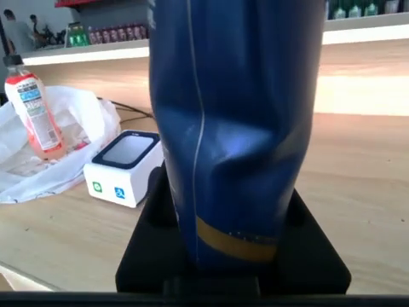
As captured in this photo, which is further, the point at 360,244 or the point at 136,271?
the point at 360,244

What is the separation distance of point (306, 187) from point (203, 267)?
0.344 metres

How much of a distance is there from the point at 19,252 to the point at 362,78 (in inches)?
23.49

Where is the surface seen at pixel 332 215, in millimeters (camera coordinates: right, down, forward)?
(152, 74, 334)

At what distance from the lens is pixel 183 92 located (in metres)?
0.051

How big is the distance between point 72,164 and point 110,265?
22.4 cm

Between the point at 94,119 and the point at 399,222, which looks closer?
the point at 399,222

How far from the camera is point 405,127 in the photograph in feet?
1.549

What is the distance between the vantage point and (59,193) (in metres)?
0.442

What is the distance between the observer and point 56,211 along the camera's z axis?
411 millimetres

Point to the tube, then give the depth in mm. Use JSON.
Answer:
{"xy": [236, 128], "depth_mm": 51}

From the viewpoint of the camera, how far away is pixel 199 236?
6.3cm

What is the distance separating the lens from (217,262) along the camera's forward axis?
65mm

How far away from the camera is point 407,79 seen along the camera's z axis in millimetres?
465

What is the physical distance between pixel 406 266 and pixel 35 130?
602mm

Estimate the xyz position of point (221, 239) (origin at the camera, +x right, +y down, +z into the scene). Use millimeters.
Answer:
(4, 19, 62)

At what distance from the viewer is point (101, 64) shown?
741mm

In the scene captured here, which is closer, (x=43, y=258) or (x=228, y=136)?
(x=228, y=136)
